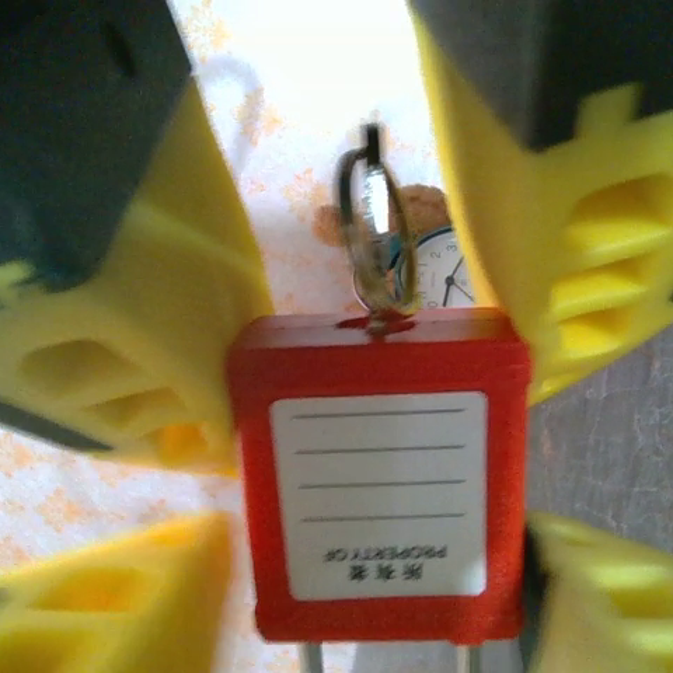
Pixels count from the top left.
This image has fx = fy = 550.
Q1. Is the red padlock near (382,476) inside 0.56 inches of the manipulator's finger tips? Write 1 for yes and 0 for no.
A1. 0

